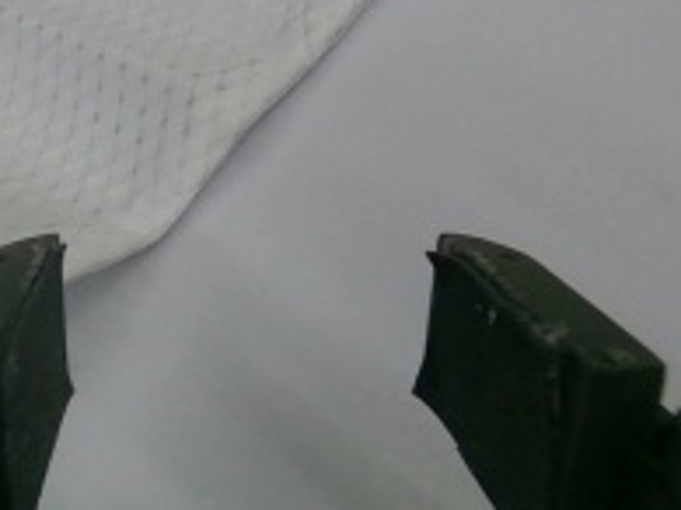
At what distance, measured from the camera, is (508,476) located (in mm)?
85

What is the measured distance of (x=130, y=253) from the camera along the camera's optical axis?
0.516ft

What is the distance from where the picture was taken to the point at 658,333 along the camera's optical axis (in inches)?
6.27

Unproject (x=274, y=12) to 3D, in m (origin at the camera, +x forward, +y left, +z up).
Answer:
(0.195, 0.018, 0.062)

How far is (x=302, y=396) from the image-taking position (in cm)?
14.8

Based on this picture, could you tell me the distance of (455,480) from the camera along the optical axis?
0.466 ft

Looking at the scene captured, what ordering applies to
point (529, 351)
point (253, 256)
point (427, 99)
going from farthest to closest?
point (427, 99) → point (253, 256) → point (529, 351)

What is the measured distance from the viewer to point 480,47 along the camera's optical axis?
19.5cm

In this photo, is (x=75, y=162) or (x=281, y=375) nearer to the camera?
(x=281, y=375)

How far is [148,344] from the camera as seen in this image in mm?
151

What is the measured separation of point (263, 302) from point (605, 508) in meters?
0.091

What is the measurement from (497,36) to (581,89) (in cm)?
2.4

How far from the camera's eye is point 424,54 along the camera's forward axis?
193 mm

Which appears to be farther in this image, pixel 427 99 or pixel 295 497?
pixel 427 99

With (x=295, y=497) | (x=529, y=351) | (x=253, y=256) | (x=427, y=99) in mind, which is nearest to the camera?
(x=529, y=351)

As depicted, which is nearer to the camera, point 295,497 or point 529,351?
point 529,351

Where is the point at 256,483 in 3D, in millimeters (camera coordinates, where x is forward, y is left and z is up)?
(139, 16, -42)

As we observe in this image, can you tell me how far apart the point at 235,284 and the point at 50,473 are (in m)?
0.053

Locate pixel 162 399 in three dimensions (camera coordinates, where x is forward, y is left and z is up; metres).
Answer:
(0.145, 0.035, -0.029)

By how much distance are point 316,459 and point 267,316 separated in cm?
3.1

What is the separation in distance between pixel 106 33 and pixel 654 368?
15.9cm

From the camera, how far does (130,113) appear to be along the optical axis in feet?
0.576
